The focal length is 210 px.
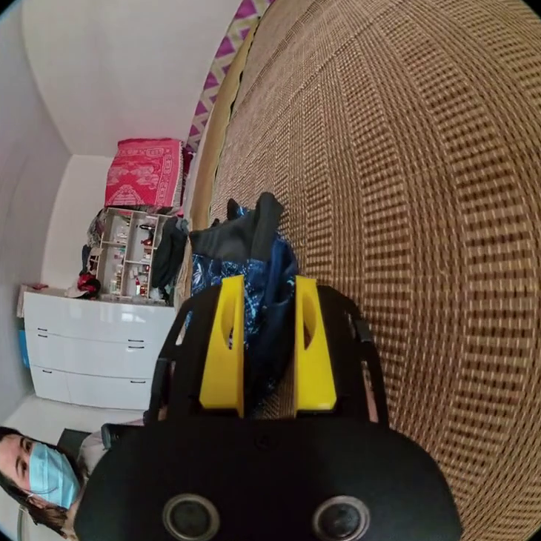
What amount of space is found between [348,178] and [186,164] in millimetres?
3507

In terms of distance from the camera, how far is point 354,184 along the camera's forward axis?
0.685 ft

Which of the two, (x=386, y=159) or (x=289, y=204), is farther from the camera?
(x=289, y=204)

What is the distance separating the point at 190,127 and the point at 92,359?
142.62 inches

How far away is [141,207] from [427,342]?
12.108 feet

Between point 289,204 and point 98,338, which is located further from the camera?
point 98,338

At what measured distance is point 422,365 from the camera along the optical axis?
126mm

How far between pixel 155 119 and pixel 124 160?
860 millimetres

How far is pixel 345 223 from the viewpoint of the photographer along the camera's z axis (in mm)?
219

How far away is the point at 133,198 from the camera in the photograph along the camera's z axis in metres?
2.724

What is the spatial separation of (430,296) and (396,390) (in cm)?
8.5

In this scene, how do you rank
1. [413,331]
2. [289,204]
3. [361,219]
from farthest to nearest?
1. [289,204]
2. [361,219]
3. [413,331]

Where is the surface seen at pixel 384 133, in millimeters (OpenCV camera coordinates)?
(115, -141, 169)

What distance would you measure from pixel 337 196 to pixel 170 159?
134.11 inches

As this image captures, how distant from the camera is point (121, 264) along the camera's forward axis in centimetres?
303.3

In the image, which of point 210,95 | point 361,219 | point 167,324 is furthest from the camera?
point 167,324

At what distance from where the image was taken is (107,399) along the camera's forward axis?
2293 millimetres

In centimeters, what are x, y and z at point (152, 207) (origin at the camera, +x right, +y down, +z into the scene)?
(-184.7, -99.1, 292.8)

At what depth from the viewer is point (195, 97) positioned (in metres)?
1.930

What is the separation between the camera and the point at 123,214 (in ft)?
9.750

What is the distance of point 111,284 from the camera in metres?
2.931

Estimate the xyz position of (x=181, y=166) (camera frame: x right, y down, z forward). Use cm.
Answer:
(-135.6, -159.9, 285.6)

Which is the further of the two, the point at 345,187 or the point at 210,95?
the point at 210,95
